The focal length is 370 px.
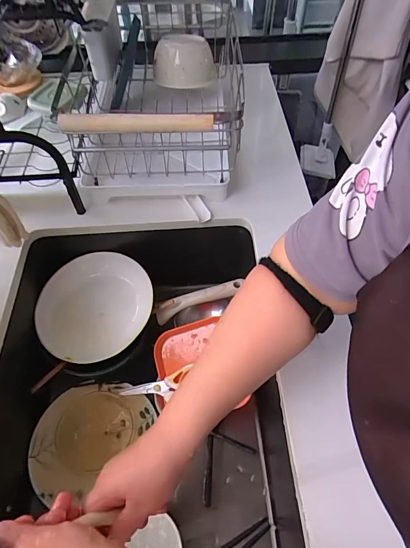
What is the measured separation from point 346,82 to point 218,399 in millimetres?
925

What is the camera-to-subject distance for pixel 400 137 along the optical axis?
24.0cm

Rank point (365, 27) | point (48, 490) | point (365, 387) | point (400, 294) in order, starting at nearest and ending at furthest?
point (400, 294), point (365, 387), point (48, 490), point (365, 27)

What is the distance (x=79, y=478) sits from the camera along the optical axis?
53.5 cm

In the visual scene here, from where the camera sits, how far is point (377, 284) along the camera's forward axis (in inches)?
10.84

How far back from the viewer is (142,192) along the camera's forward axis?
0.615 meters

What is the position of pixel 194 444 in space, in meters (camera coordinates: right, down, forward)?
(-0.009, 0.156, 0.339)

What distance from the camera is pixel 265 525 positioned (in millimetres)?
525

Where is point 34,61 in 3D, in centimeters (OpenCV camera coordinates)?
(-34.5, -42.8, 74.5)

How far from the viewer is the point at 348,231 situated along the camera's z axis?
0.930ft

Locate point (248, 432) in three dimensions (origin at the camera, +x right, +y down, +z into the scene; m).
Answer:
(0.069, 0.254, 0.591)

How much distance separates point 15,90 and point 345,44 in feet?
2.458

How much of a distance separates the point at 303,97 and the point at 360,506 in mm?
1133

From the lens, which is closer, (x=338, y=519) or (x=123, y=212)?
(x=338, y=519)

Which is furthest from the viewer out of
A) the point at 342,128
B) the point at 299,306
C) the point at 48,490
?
the point at 342,128

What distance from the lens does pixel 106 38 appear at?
0.630 m

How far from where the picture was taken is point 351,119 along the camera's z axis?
1.036m

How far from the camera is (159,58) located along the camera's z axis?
2.232ft

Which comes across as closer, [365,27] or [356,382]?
[356,382]

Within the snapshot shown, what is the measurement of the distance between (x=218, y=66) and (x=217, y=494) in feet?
2.619

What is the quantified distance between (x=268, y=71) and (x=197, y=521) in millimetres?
973

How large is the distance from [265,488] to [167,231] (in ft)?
1.418
